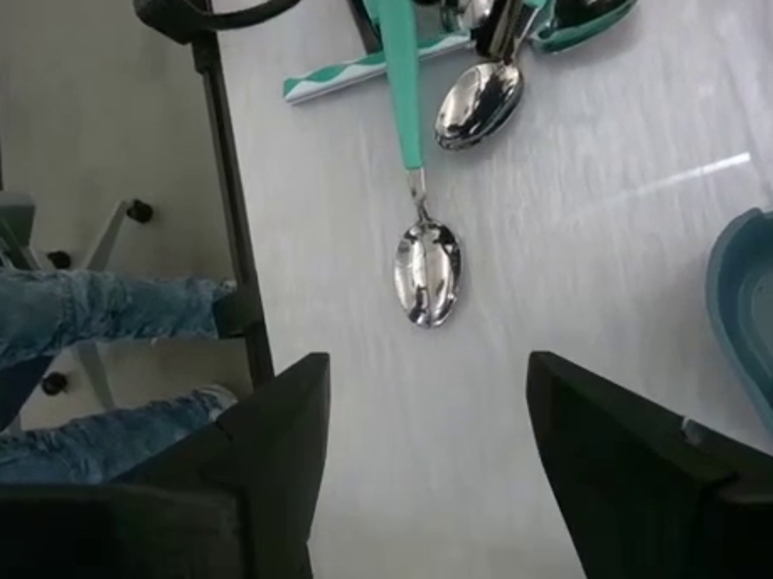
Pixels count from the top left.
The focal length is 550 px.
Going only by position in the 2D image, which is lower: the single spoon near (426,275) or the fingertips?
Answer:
the fingertips
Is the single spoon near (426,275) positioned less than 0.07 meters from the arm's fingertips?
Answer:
no
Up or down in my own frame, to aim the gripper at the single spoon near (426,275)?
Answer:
down
